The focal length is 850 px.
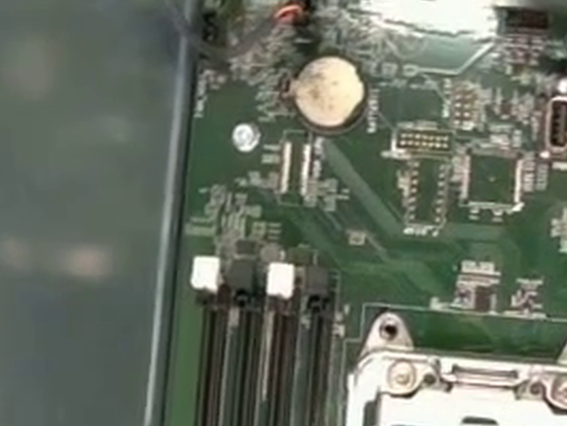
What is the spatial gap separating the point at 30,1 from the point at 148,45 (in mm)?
61

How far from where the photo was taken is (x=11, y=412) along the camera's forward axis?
0.170m

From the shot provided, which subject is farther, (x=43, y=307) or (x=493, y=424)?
(x=493, y=424)

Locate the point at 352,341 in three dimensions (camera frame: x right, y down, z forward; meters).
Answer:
(0.020, 0.037, 0.241)

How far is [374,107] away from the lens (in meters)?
0.245

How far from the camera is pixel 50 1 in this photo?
0.175m

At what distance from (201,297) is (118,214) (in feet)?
0.117

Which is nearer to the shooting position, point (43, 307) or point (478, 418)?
point (43, 307)

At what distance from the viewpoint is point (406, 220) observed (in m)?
0.241

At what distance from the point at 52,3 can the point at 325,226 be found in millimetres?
101

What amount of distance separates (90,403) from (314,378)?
0.063 metres

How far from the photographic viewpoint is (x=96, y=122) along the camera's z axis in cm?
19.9

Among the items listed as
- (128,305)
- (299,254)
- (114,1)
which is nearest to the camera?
(114,1)

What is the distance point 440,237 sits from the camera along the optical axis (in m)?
0.239

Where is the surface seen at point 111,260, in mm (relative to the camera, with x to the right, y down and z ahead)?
(-40, 12, 213)

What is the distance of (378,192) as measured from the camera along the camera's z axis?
243 mm

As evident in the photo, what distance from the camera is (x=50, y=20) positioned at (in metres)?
0.175

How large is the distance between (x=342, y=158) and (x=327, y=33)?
37 millimetres

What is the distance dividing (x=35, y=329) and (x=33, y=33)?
2.27 inches

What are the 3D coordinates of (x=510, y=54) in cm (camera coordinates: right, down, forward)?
(6.5, -4.6, 23.9)

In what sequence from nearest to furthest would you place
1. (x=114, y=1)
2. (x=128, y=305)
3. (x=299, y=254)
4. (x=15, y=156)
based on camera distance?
(x=15, y=156) < (x=114, y=1) < (x=128, y=305) < (x=299, y=254)

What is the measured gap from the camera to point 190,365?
249 millimetres

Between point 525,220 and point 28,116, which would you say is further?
point 525,220
